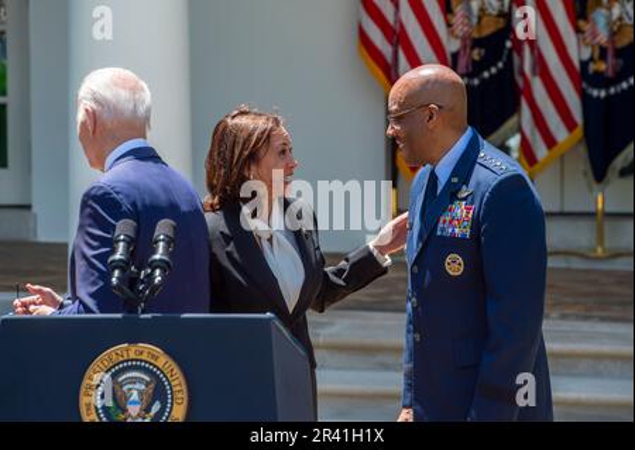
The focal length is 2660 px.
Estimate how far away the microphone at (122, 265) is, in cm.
513.7
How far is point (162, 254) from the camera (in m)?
5.145
